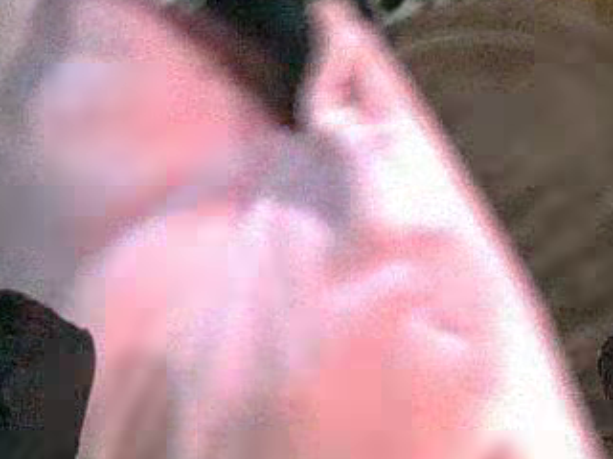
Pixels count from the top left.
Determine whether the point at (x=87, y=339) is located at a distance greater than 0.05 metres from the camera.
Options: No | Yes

Yes

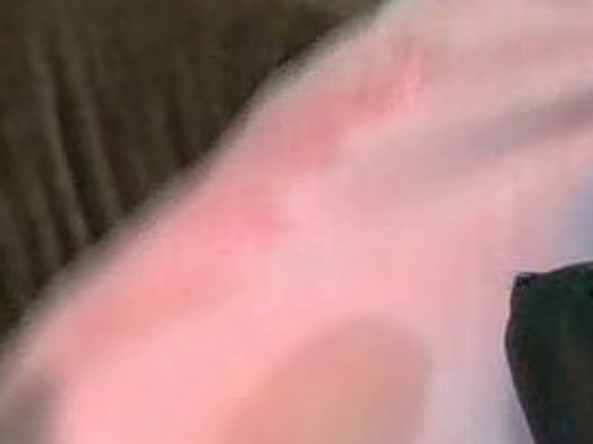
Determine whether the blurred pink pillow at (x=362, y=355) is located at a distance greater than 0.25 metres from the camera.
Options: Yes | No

No

